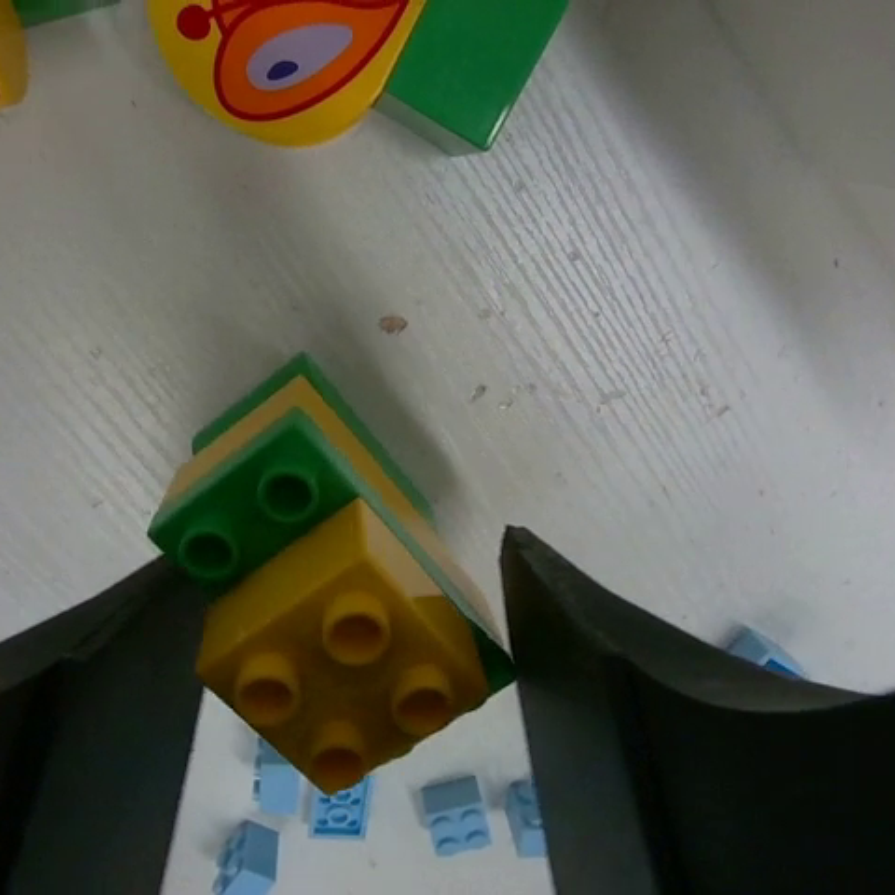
To drag a cursor across this photo from the green brick at (222, 511) to the green block at (470, 55), which way would you move the mouse, right or left?
right
Which has fewer pixel columns between it and the image's left edge: the green brick at (222, 511) or the green block at (470, 55)?
the green brick
